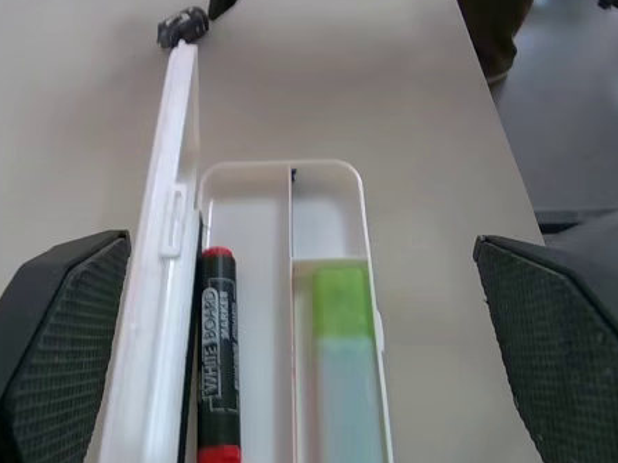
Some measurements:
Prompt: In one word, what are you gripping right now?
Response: Nothing

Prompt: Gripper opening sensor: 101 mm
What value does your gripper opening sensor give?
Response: 101 mm

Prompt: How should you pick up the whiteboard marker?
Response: Grip it gently around the middle of its barrel and lift it straight up.

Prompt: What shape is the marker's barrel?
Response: A long cylinder

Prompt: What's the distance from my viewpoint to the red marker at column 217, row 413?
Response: 219 mm.

